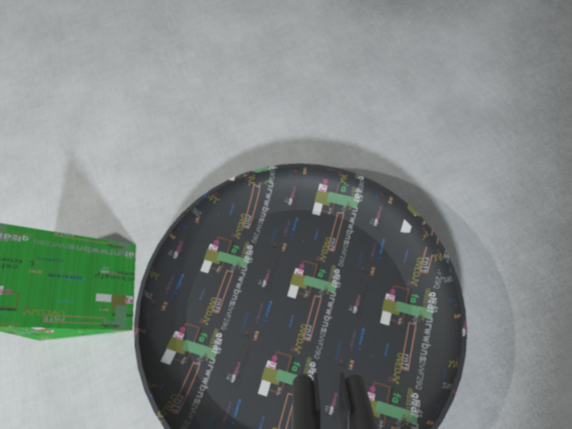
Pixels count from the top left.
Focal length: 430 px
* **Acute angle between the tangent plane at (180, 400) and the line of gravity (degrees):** 56
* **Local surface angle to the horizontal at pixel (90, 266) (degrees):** 44
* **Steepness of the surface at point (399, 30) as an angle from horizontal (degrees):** 0
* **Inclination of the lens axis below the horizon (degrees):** 66
